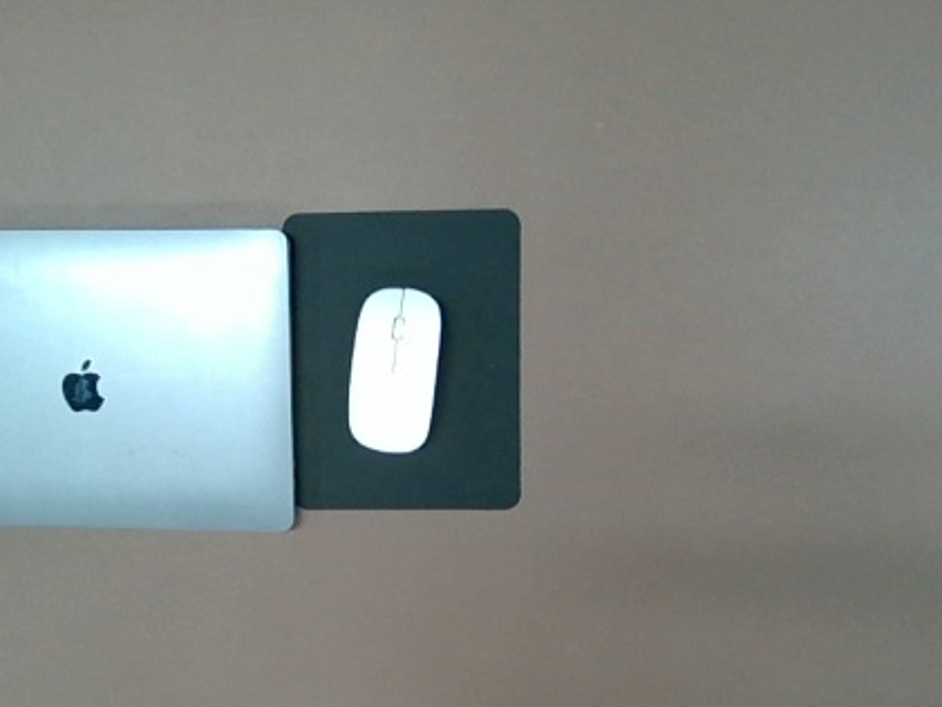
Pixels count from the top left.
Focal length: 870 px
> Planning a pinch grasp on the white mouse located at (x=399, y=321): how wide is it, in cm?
6 cm
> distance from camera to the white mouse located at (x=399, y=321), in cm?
59 cm
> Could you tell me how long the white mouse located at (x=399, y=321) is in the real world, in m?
0.11 m
